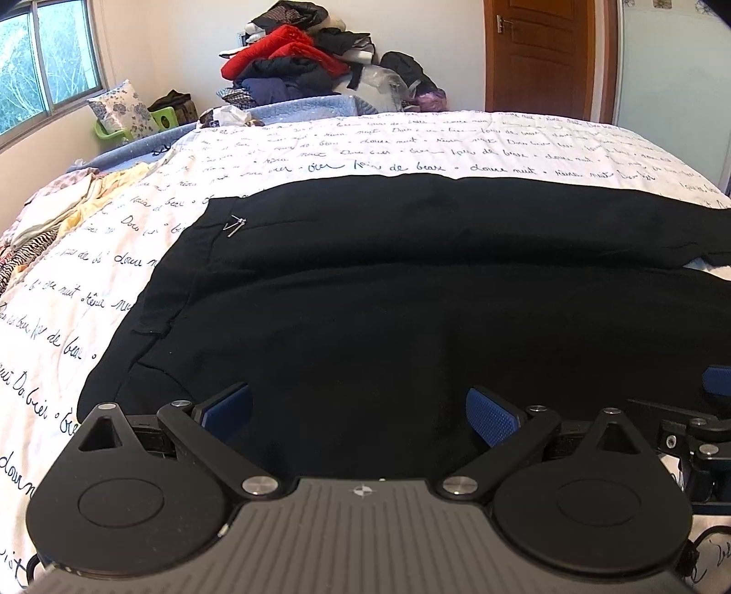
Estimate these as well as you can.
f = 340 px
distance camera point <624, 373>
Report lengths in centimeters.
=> Maybe 16 centimeters.
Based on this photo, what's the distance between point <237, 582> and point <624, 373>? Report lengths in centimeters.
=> It comes to 22 centimeters.
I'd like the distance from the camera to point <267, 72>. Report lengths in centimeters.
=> Close to 142 centimeters.
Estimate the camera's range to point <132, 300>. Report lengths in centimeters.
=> It's roughly 27 centimeters from the lens.
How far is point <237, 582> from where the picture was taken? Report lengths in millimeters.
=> I'd estimate 34 millimeters.
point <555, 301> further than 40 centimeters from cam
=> No.
